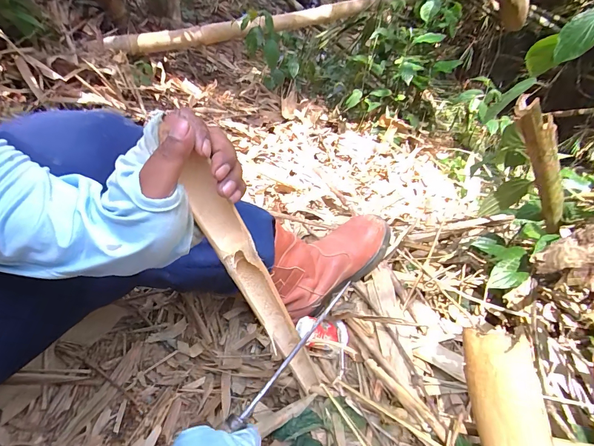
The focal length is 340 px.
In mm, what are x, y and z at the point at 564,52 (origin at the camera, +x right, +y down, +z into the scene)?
(440, -281, 564)

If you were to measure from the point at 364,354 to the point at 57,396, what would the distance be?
0.45 meters

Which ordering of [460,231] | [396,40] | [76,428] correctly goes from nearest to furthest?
1. [76,428]
2. [460,231]
3. [396,40]

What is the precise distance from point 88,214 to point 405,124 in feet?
5.90

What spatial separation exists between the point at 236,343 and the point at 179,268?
9.26 inches

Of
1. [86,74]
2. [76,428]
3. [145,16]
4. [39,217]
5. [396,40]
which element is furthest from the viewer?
[396,40]

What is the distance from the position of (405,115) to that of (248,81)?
0.91 m

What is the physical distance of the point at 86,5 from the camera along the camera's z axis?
1.37 meters

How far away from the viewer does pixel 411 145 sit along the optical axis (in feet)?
6.04

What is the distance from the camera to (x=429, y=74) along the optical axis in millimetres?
1857

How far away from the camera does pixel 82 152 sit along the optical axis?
346 mm

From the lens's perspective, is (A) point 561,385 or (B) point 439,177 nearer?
(A) point 561,385

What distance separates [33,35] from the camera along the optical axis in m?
1.10

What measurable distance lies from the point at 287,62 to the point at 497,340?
1.89m

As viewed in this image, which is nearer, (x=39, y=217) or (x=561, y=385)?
(x=39, y=217)

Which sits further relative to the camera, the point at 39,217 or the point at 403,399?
the point at 403,399

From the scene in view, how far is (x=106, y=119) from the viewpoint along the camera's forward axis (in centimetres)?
37.8

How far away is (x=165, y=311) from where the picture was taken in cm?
61.1

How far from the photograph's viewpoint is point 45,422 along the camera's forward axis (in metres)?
0.45

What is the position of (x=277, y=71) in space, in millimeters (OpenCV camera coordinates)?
(-91, -701, 1588)

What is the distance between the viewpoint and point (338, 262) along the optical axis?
63.3 cm

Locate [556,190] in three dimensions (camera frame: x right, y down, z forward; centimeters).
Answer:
(37.6, -4.7, 49.7)

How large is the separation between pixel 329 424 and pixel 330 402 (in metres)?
0.03
